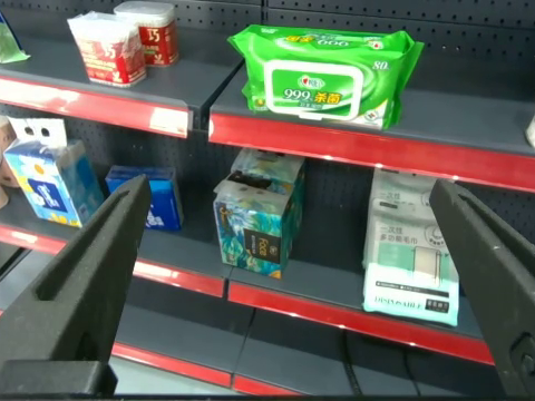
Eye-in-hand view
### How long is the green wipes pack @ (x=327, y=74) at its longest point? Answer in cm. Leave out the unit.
18.6

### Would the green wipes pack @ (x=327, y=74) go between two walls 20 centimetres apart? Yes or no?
yes

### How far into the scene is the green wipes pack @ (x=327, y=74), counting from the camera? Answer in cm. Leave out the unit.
41.6

